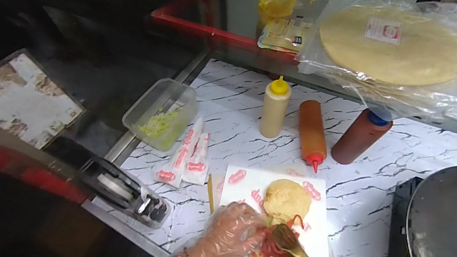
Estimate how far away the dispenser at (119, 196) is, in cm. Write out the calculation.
Opposite edges: (81, 165), (165, 220)
Actual size ≈ 23.1 cm
Apparent size = √((165 - 81)² + (220 - 165)²) = 100 px
Focal length ≈ 210 px
Depth = focal length × actual size / apparent size = 210 × 23.1 / 100 = 48.5 cm
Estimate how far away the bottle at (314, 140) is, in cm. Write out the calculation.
Opposite edges: (309, 100), (315, 172)
Actual size ≈ 20.1 cm
Apparent size = √((315 - 309)² + (172 - 100)²) = 72 px
Depth = focal length × actual size / apparent size = 210 × 20.1 / 72 = 58.6 cm
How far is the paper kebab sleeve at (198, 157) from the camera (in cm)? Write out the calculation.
Opposite edges: (208, 133), (191, 183)
Actual size ≈ 14.6 cm
Apparent size = √((208 - 191)² + (183 - 133)²) = 53 px
Depth = focal length × actual size / apparent size = 210 × 14.6 / 53 = 57.8 cm
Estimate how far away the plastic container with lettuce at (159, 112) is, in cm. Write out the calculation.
Opposite edges: (185, 84), (140, 140)
Actual size ≈ 21.9 cm
Apparent size = √((185 - 140)² + (140 - 84)²) = 72 px
Depth = focal length × actual size / apparent size = 210 × 21.9 / 72 = 63.9 cm
